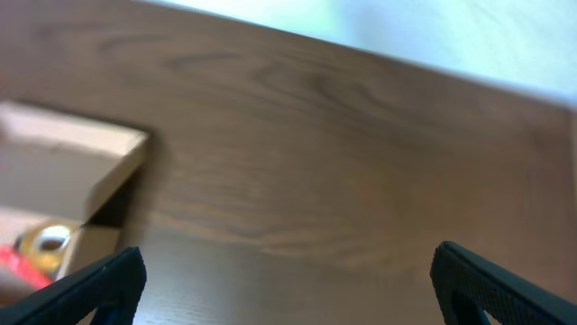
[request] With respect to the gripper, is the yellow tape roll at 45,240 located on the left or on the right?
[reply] left
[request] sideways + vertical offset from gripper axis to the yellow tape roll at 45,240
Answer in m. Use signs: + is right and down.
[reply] -0.281, 0.153
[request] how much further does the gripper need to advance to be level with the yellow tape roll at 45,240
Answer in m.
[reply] 0.194
